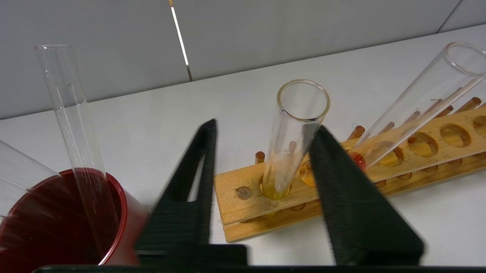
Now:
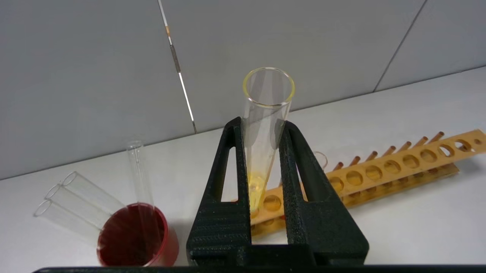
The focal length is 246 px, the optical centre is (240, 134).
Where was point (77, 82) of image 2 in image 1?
out of view
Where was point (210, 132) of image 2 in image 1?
[210, 79]
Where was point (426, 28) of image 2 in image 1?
out of view
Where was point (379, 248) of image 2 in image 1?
[473, 252]
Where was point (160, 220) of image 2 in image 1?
[116, 196]
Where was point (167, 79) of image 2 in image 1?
out of view
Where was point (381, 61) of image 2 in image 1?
out of view
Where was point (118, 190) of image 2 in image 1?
[73, 153]
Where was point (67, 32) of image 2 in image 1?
out of view
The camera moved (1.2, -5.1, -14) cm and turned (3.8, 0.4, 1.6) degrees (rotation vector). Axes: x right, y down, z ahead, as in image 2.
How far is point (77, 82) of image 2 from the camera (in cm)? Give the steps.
Same point in image 1: out of view, so can't triangulate
Depth by eye ~ 34.5 cm
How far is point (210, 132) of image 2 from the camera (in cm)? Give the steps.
Same point in image 1: (210, 79)
Lens distortion: small
With the camera's turn undone = (210, 79) rotated by (-3.8, -0.4, -1.6) degrees = (207, 97)
Disparity in y = 97 - 132 = -35 px
Pixels from centre = 97 - 134 = -37 px
Depth = (focal length * move down - pixels from centre * move ahead) / disparity = (246 * (-5.1) - (-37) * (-14)) / (-35) = (-1254.6 - 518) / (-35) = -1772.6 / (-35) = 50.6 cm
